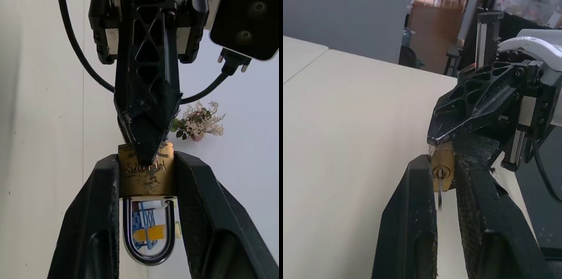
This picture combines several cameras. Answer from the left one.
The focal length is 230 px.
Query: The brass padlock located at (146, 169) vs pixel (7, 81): is the first one nearer the camera?
Result: Yes
Query: Pixel (29, 123) vs pixel (49, 120): is the first one nearer the camera?
Result: Yes
Query: Pixel (82, 136) vs pixel (3, 99): is the first one nearer the camera?
Result: No
Query: Pixel (182, 217) vs pixel (15, 118): is the first one nearer the camera?
Result: Yes
